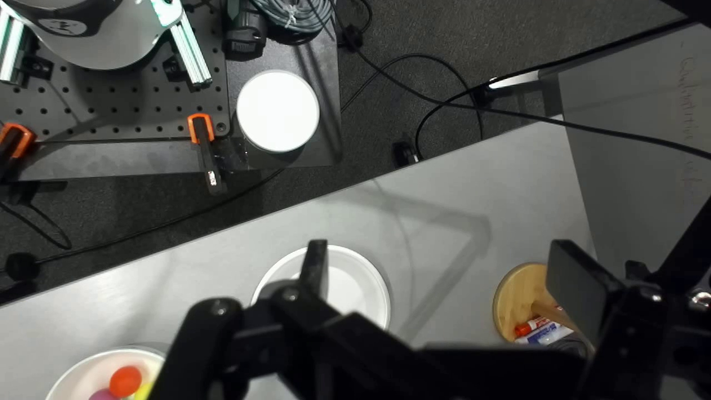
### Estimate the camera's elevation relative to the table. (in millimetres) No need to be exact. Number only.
650

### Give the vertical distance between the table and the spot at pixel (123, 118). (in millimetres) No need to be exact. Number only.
66

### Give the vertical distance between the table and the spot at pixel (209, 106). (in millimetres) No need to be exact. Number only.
63

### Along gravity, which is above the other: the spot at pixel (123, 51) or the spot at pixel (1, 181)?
spot at pixel (123, 51)

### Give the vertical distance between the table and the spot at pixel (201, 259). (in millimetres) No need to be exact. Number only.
0

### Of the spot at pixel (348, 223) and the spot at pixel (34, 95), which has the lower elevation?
spot at pixel (348, 223)

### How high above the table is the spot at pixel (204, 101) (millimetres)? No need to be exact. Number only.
64

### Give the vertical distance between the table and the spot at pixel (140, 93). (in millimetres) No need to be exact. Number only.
67

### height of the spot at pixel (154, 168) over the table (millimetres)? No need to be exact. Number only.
54

